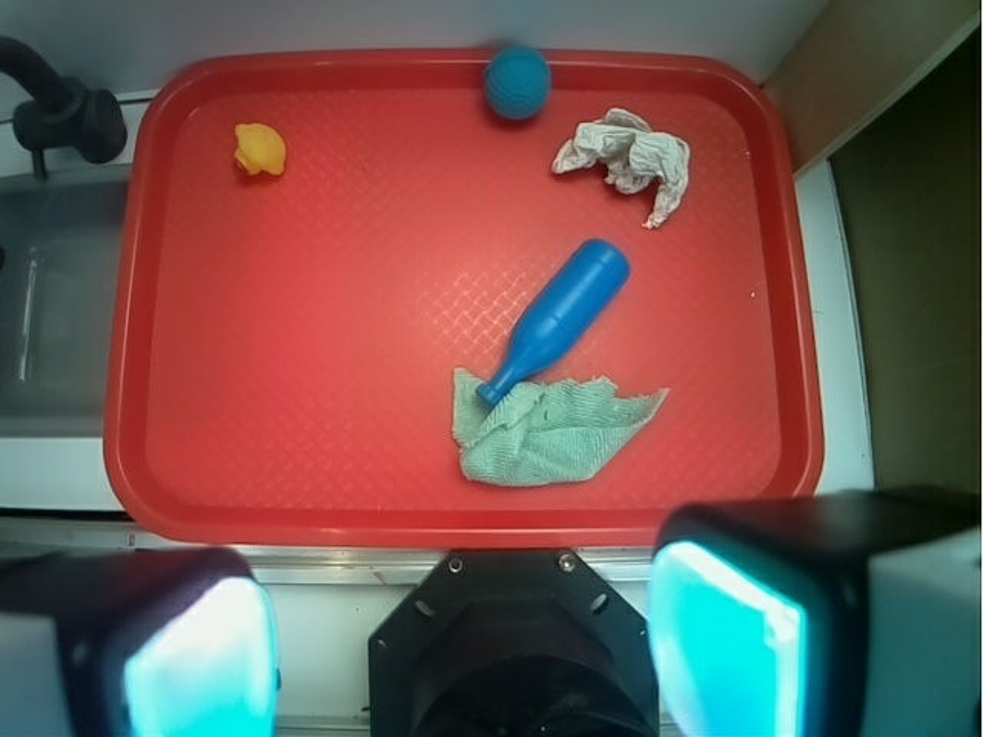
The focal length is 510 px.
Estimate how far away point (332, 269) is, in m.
0.32
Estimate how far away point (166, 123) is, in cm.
32.8
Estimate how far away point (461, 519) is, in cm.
29.9
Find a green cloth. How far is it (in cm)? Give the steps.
Location: (546, 429)
Edges: (453, 425), (632, 437)
Span in pixels = sqrt((632 - 453)**2 + (437 - 425)**2) = 179 px
Real span ~ 10.9 cm
Distance from the camera = focal length * real span / span in pixels = 510 * 10.9 / 179 = 31.1 cm
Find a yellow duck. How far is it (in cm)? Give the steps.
Location: (258, 149)
Edges: (235, 149), (286, 149)
Span in pixels = 286 - 235 = 51 px
Real span ~ 3.1 cm
Distance from the camera = focal length * real span / span in pixels = 510 * 3.1 / 51 = 31.0 cm
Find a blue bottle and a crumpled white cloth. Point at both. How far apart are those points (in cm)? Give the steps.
Blue bottle: at (562, 317), depth ~ 29.5 cm
Crumpled white cloth: at (630, 152), depth ~ 30.7 cm
Gap in the image plane ~ 11.3 cm
Depth gap = 30.7 - 29.5 = 1.2 cm
Total distance = sqrt(gap in the image plane**2 + depth gap**2) = sqrt(11.3**2 + 1.2**2) = 11.4 cm
